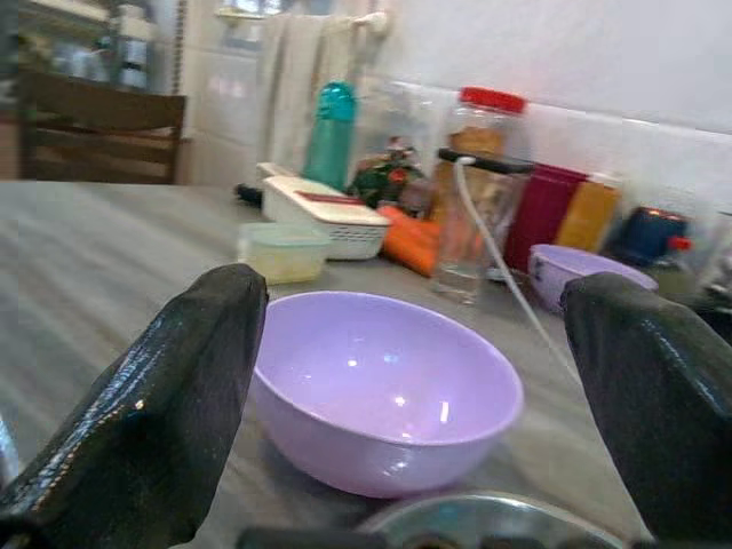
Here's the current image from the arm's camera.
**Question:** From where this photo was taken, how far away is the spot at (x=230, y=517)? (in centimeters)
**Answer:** 20.1cm.

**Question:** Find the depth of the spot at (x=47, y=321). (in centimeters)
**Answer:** 31.7cm.

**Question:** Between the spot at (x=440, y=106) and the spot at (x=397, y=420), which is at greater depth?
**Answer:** The spot at (x=440, y=106).

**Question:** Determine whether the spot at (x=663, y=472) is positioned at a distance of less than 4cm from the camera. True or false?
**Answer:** False.

